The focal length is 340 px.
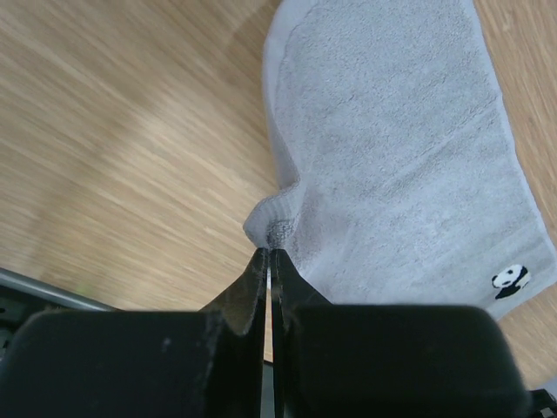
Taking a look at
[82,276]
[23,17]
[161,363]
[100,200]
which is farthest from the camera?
[82,276]

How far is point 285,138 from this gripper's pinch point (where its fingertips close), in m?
0.123

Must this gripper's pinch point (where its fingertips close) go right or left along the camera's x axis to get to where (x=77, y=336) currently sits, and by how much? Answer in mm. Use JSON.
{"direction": "left", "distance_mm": 16}

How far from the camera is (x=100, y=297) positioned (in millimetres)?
297

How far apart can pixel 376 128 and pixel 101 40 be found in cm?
19.1

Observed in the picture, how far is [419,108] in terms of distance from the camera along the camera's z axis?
0.259 meters

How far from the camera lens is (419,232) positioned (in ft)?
1.115

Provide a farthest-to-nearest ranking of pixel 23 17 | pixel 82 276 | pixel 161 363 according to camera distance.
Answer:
pixel 82 276 → pixel 23 17 → pixel 161 363

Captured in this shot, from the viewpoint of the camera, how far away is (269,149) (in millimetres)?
251

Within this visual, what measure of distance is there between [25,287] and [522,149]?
0.444m

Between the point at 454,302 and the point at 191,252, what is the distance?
0.338 m

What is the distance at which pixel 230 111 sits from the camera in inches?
8.99

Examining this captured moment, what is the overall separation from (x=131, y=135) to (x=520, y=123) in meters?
0.313

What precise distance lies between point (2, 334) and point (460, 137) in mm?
419

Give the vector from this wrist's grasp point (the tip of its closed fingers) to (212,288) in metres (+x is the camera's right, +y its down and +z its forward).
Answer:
(-0.059, 0.055, 0.173)

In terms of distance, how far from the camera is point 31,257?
257mm

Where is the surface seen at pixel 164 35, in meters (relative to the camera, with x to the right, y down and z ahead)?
(-0.066, -0.100, 0.194)

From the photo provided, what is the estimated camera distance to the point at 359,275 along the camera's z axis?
1.159 ft

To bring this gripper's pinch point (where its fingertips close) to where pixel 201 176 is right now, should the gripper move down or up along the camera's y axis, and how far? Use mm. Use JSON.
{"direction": "up", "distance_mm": 44}

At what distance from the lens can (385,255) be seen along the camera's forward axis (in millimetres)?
347

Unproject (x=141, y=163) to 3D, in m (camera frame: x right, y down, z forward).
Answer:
(-0.095, -0.033, 0.235)

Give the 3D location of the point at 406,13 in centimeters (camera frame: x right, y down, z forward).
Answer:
(8.2, -12.7, 21.8)

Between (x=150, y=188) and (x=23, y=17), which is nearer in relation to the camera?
(x=23, y=17)

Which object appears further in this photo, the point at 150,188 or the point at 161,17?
the point at 150,188

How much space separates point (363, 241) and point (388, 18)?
18.9cm

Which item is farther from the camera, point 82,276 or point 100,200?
point 82,276

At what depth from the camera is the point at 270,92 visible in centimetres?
22.5
